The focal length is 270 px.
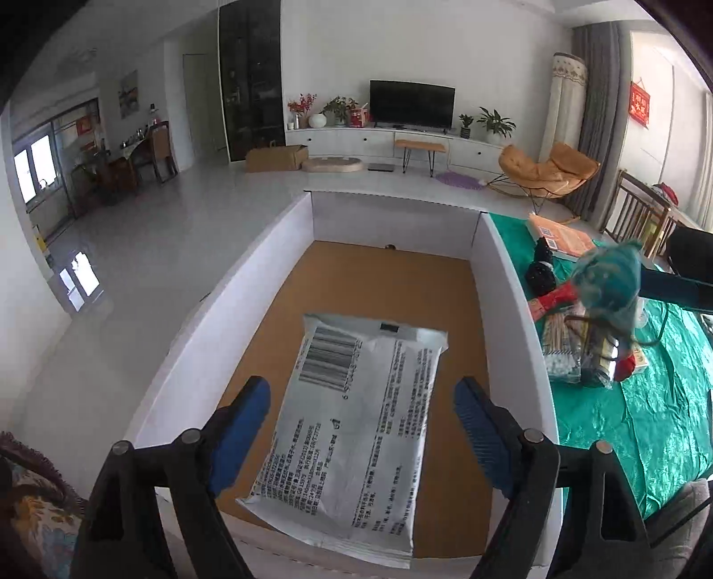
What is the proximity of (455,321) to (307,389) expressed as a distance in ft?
0.93

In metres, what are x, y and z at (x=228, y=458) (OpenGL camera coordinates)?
(-0.039, -0.045, -0.065)

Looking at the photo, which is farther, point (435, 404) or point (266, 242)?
point (266, 242)

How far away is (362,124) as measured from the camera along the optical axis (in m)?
2.39

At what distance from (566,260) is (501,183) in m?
2.07

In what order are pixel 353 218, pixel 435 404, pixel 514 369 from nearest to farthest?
pixel 514 369 → pixel 435 404 → pixel 353 218

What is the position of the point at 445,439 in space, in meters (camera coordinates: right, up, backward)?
(0.083, -0.131, -0.238)

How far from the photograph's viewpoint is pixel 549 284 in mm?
378

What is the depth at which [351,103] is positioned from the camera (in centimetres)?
230.3

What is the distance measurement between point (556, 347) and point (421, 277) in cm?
22.4

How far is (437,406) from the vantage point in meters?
0.27

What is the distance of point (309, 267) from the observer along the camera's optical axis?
422 mm

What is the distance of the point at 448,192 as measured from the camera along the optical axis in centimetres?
208.3

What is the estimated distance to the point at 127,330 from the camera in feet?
3.43

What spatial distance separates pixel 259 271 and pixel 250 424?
0.26m

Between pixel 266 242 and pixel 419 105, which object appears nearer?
pixel 266 242

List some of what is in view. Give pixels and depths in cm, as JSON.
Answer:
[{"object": "white wipes pack", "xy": [356, 427], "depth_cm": 9.9}, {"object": "white box", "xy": [503, 263], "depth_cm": 30.5}]

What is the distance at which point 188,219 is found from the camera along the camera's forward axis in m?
1.85
